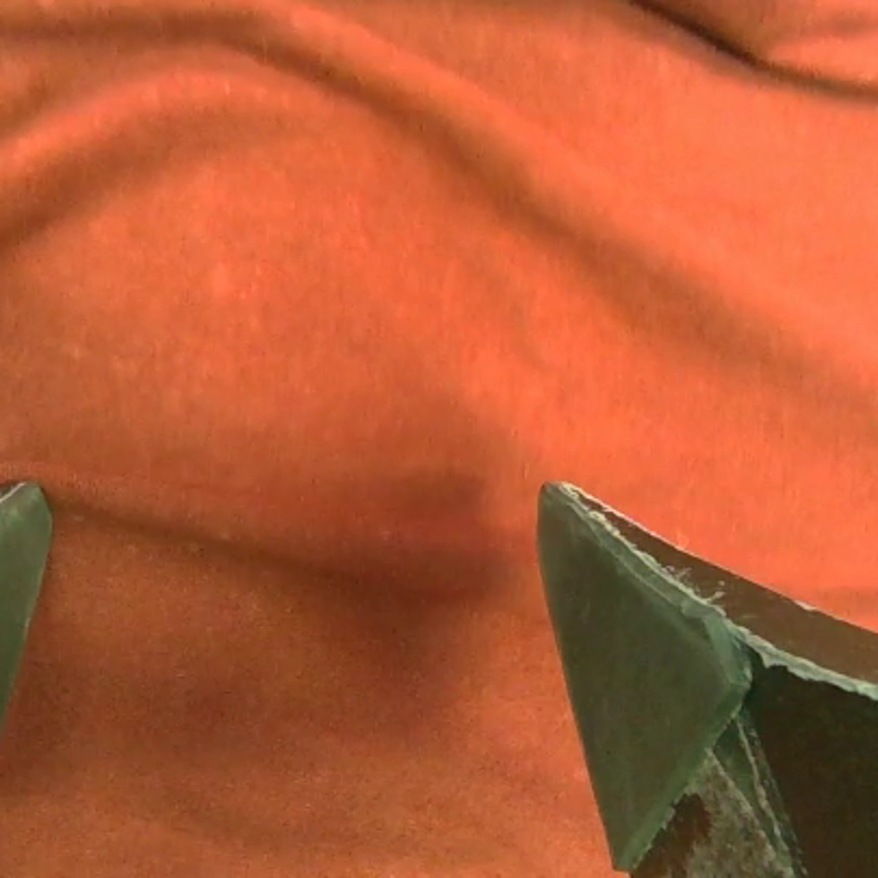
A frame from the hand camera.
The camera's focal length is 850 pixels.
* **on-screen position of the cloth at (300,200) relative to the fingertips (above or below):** above
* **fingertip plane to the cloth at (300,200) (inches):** 2
